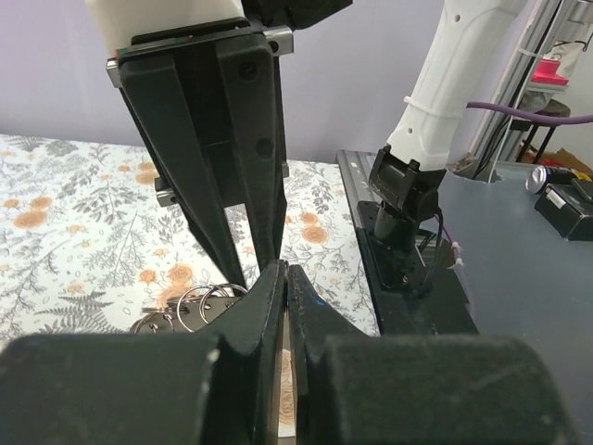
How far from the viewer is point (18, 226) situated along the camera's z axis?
49.2 cm

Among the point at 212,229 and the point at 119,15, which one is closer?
the point at 119,15

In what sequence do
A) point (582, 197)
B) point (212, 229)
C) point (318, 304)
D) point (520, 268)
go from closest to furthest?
point (318, 304) → point (212, 229) → point (520, 268) → point (582, 197)

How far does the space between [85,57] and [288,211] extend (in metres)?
0.459

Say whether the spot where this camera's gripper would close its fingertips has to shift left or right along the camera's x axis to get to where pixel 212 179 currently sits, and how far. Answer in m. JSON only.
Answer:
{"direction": "left", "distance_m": 0.032}

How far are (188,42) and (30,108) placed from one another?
73.9 centimetres

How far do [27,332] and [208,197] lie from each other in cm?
33.8

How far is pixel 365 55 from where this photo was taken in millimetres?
662

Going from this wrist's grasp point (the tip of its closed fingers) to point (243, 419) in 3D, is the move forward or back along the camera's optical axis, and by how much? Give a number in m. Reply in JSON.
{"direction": "back", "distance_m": 0.099}

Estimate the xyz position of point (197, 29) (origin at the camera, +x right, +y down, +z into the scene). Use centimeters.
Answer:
(-3.6, -7.7, 14.2)

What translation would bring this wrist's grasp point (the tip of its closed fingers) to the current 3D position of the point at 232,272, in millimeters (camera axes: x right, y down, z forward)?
(-25, 3, 20)

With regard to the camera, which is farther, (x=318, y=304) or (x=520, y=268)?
(x=520, y=268)

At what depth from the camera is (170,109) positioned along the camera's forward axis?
0.459 ft

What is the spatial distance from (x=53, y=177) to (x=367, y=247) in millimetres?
519

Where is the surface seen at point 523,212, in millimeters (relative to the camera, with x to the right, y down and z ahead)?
(438, -25, 674)

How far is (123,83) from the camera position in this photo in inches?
5.15

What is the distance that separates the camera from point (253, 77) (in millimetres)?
142

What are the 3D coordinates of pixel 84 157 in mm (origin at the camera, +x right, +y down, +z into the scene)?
(-372, -125, 656)

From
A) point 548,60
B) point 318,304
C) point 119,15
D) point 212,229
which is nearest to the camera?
point 318,304

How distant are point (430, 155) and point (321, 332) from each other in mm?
397

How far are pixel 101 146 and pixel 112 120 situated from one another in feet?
0.190

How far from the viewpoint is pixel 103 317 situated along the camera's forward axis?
0.394 meters

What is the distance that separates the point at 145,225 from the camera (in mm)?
524

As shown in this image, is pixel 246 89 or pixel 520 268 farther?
pixel 520 268

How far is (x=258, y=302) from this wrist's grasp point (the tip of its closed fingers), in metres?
0.052

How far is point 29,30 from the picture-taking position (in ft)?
2.015

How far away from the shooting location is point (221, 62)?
13.7 centimetres
